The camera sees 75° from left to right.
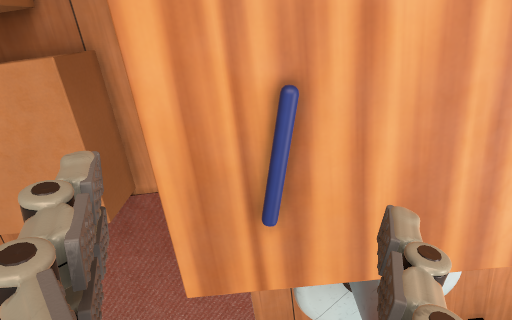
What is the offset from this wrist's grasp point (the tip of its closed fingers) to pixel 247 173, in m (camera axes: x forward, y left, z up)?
(0.132, 0.003, 0.011)

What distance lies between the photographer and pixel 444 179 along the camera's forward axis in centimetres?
27.7

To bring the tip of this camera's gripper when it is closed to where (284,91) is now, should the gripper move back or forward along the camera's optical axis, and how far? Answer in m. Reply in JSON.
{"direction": "forward", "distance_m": 0.094}

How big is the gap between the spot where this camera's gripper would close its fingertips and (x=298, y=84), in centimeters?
13.5

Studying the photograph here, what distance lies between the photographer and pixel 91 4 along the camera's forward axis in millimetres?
932

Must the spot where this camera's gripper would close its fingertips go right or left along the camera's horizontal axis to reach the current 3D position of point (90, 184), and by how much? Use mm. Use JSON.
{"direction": "left", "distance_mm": 51}

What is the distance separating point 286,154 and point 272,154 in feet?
0.04

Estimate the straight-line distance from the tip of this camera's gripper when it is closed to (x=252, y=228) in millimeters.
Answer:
157

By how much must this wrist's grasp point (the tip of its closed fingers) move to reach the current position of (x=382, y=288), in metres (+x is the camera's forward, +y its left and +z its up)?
(-0.033, -0.047, -0.021)

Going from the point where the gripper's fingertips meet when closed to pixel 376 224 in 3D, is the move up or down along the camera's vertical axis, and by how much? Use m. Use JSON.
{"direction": "down", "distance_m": 0.035}

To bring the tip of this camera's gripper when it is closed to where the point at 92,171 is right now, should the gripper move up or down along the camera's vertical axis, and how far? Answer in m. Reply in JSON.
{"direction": "up", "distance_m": 0.018}

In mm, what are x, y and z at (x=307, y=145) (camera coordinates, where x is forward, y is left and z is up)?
(266, -41, 12)

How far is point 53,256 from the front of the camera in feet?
0.26

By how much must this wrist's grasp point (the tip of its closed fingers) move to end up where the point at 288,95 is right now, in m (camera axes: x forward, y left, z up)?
(0.093, -0.028, 0.068)

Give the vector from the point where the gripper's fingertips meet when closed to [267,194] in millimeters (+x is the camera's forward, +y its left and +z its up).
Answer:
(126, -14, -6)

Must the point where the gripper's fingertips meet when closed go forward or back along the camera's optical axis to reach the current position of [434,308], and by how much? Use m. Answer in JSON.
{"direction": "back", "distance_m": 0.052}

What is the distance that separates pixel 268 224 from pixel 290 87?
114 millimetres

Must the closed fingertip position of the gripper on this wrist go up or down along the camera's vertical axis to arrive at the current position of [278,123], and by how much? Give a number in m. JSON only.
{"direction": "up", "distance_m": 0.049}

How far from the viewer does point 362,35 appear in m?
0.23
